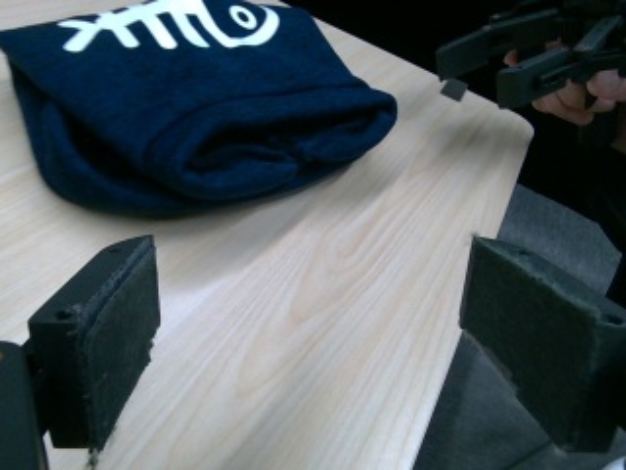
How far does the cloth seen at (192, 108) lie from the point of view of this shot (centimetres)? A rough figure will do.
About 21 centimetres.

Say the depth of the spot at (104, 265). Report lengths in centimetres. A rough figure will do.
Roughly 8 centimetres.

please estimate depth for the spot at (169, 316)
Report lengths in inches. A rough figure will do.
I'd say 7 inches.

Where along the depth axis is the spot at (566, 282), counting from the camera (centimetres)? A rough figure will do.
Looks like 8 centimetres.

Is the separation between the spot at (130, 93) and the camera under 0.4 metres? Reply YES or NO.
YES.

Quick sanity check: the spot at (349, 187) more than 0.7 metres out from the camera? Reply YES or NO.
NO.

